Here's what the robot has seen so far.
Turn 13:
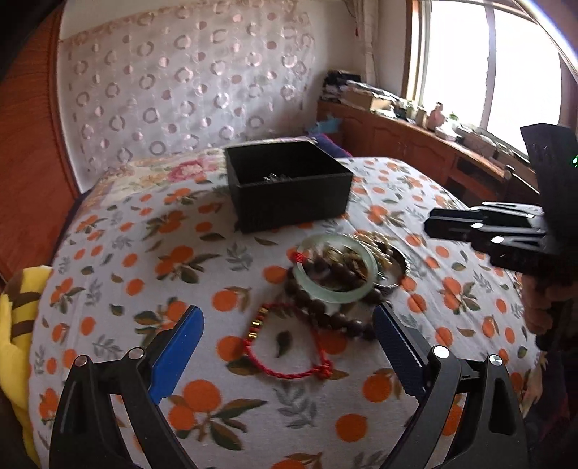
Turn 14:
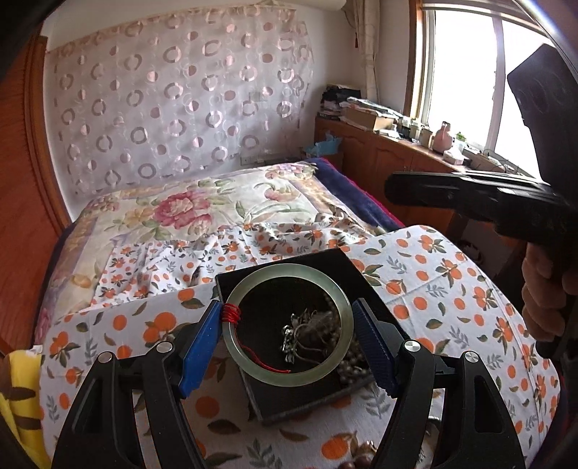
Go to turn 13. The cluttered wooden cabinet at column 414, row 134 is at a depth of one hundred sixteen centimetres.
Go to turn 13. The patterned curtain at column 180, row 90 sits one hundred thirty-seven centimetres from the camera.
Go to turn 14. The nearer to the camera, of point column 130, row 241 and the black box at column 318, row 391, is the black box at column 318, row 391.
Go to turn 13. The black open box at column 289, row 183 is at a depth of twenty-one centimetres.
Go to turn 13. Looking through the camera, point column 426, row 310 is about seventeen centimetres away.
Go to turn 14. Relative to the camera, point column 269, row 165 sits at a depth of one hundred ninety-eight centimetres.
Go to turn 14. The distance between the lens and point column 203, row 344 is eight centimetres.
